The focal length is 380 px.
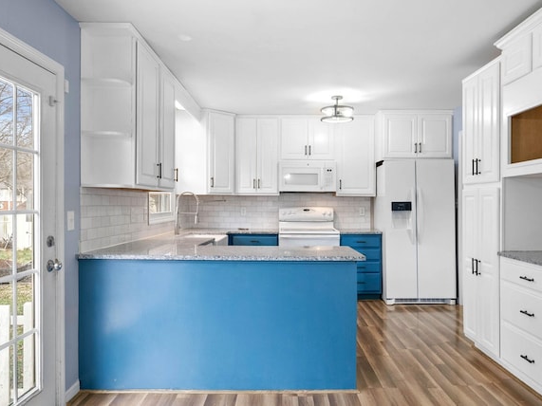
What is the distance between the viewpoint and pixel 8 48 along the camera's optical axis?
177 centimetres

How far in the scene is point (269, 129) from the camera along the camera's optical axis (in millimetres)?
5005

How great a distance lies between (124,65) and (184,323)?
173 centimetres

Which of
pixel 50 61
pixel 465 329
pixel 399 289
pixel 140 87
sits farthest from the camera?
pixel 399 289

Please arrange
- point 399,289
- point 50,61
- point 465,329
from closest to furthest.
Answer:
point 50,61, point 465,329, point 399,289

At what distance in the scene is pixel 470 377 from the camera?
2678mm

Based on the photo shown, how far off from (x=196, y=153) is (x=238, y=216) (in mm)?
1150

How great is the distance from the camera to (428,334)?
11.7 feet

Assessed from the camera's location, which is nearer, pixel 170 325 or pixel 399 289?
pixel 170 325

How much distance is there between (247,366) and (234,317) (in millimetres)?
326

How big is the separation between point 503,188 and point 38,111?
3.03 m

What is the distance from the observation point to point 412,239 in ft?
15.1

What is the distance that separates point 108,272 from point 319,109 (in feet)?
10.5

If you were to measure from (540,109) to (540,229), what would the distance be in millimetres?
845

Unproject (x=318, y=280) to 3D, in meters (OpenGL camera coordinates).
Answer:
(0.30, -0.49, -2.44)

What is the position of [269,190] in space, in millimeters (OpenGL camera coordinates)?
(-27, 169, -5005)

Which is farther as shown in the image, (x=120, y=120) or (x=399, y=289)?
(x=399, y=289)

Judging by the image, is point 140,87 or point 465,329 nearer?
point 140,87

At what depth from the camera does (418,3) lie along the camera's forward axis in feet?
7.31

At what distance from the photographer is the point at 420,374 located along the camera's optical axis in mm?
2717

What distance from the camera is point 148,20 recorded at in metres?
2.41

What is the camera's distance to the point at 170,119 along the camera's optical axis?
10.7ft

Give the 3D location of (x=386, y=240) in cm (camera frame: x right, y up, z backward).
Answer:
(140, -45, -464)
